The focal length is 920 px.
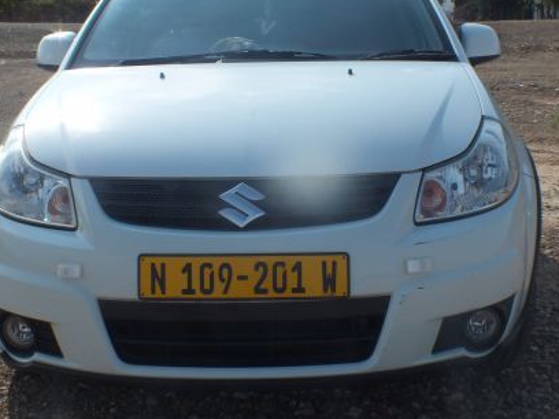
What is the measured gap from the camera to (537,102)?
10695 mm

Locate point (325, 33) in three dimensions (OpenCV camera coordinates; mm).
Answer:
(178, -681, 3511)

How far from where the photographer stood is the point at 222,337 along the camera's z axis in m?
2.38

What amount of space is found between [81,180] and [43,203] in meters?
0.14

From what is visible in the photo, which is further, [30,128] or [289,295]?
[30,128]

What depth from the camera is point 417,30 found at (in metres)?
3.55

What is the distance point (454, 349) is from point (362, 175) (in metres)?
0.53

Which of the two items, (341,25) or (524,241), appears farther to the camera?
(341,25)

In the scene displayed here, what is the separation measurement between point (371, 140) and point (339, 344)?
1.84ft

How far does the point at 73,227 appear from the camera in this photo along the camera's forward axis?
2.44m

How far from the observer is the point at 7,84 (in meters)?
13.1

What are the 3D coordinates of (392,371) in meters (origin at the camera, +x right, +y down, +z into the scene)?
(0.29, 0.42, 2.40)

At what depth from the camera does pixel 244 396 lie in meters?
2.94

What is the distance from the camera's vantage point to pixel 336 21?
3576 millimetres

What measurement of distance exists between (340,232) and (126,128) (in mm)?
731

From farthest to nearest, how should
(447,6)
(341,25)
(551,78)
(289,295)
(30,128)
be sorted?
(447,6), (551,78), (341,25), (30,128), (289,295)

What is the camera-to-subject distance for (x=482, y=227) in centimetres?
245

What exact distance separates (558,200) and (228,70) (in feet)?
9.94

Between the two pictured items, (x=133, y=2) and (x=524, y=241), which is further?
(x=133, y=2)

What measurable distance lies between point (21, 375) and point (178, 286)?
42.4 inches

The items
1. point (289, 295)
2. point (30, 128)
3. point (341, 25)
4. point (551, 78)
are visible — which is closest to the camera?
point (289, 295)

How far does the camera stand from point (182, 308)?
2.32 metres

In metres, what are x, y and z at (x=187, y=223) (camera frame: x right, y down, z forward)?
(-0.24, 0.04, 2.38)
